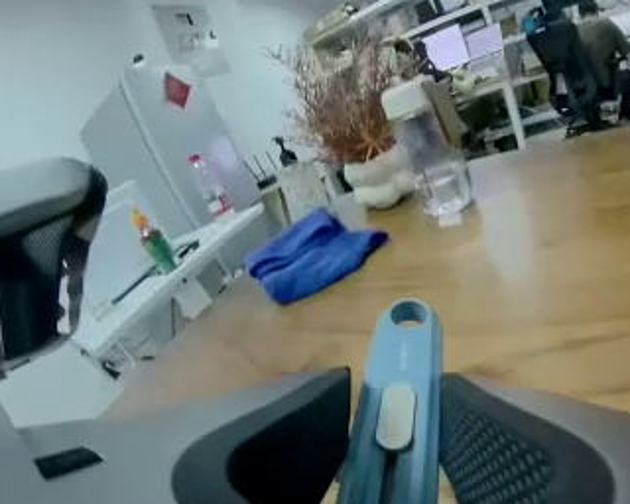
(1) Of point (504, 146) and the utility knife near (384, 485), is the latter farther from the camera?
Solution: nope
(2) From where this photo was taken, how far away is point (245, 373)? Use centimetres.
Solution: 28.8 cm from the camera.
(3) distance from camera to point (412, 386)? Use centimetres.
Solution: 10.7 cm.
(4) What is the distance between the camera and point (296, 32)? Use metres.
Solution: Estimated at 2.778 m.
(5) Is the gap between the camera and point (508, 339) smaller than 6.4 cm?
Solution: nope
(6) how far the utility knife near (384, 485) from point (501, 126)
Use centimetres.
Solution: 280.3 cm
